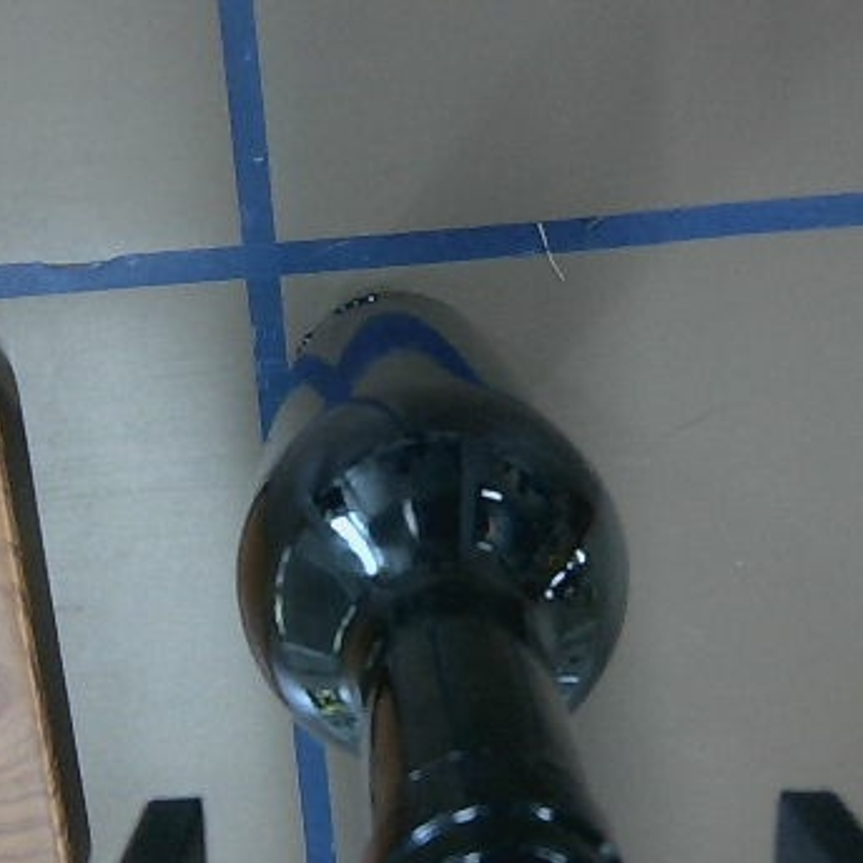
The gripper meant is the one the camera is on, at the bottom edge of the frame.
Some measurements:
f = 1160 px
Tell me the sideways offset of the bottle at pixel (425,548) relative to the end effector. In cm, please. Looks like 0.8 cm left.
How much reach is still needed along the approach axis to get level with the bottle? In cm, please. Something like 3.2 cm.
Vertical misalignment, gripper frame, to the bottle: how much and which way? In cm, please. Move 3.4 cm up.
